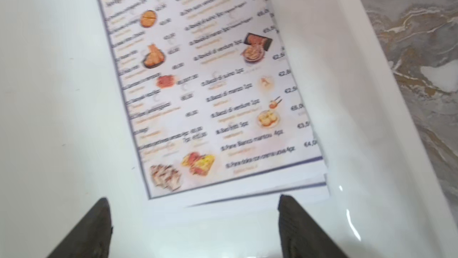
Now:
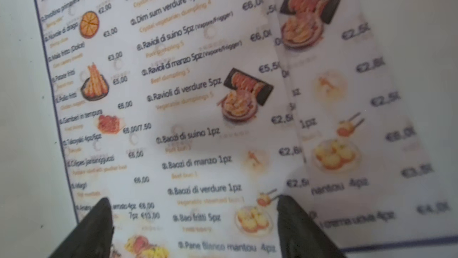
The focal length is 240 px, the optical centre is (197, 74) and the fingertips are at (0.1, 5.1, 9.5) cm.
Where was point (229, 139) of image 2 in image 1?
[249, 73]
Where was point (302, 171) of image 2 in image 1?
[292, 82]
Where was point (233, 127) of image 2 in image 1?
[251, 66]
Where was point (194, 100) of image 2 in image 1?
[226, 54]
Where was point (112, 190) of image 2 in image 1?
[169, 127]
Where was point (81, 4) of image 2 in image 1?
[142, 6]
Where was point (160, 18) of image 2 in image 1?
[201, 10]
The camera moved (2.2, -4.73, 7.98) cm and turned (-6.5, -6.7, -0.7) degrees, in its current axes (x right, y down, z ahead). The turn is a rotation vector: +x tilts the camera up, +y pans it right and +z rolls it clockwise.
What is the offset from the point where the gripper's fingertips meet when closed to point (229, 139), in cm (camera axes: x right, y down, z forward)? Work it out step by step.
Match in image 1: (249, 73)
Lens distortion: small
With the camera's turn undone = (249, 73) rotated by (6.5, 6.7, 0.7) degrees = (280, 46)
Parallax in y = 46 − 139 = -93 px
Pixels from centre = 46 − 74 = -28 px
Depth = (focal length × move down − pixels from centre × move ahead) / parallax = (240 × (-4.73) − (-28) × 7.98) / (-93) = (-1135.2 − (-223.44)) / (-93) = -911.76 / (-93) = 9.8 cm
Right of the camera ≈ 1.3 cm
Down from the camera ≈ 2.5 cm
Offset = (right, down, depth) − fingertips = (1.3, 2.5, 9.8) − (0.1, 5.1, 9.5) = (1.2, -2.6, 0.3) cm
Is that point where the fingertips would close? no
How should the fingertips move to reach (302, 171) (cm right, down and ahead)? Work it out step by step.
Match in image 1: (292, 82)
Lens distortion: small
With the camera's turn undone = (292, 82) rotated by (6.5, 6.7, 0.7) degrees = (327, 56)
Parallax in y = 56 − 171 = -115 px
Pixels from centre = 56 − 74 = -18 px
Depth = (focal length × move down − pixels from centre × move ahead) / parallax = (240 × (-4.73) − (-18) × 7.98) / (-115) = (-1135.2 − (-143.64)) / (-115) = -991.56 / (-115) = 8.6 cm
Right of the camera ≈ 3.8 cm
Down from the camera ≈ 3.3 cm
Offset = (right, down, depth) − fingertips = (3.8, 3.3, 8.6) − (0.1, 5.1, 9.5) = (3.7, -1.8, -0.9) cm
Is that point where the fingertips would close? no
